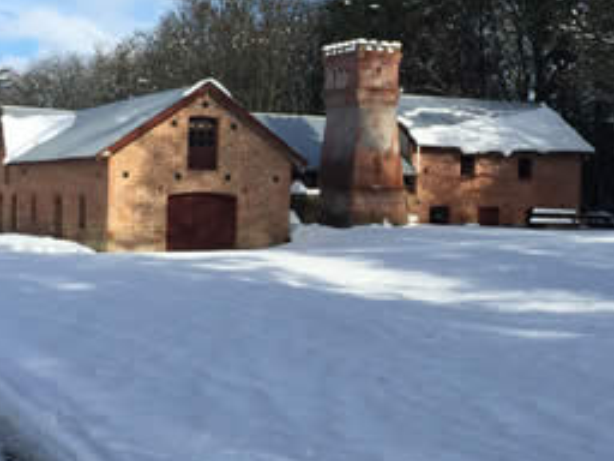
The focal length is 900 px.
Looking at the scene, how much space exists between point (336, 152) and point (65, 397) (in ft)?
92.5

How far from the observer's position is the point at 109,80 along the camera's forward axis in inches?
2828

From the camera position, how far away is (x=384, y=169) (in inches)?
1397

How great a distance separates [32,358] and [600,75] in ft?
102

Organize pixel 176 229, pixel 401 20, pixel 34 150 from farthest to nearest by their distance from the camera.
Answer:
pixel 401 20
pixel 34 150
pixel 176 229

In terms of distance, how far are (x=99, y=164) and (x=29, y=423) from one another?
24.3 meters

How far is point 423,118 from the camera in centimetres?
4201

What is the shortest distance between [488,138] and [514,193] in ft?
9.49

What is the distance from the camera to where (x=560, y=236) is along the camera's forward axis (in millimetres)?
27558

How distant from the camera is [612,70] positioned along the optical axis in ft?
116

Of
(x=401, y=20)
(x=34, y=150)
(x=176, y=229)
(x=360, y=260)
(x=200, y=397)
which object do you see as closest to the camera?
(x=200, y=397)

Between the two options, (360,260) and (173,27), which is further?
(173,27)

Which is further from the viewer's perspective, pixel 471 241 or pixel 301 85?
pixel 301 85

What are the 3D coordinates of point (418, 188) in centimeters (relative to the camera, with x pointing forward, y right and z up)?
(4092, 518, 196)

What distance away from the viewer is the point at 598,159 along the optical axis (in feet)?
162

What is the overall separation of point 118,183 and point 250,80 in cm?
2345

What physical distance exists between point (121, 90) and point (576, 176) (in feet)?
129

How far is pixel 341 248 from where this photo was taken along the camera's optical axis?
28325mm

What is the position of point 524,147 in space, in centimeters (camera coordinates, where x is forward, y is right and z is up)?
(4093, 1017, 389)

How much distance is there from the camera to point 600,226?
41.7 m

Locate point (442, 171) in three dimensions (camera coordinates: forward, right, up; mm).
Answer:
(41012, 6313, 2744)

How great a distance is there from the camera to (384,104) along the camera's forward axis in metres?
35.8

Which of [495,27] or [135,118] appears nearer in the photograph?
[135,118]
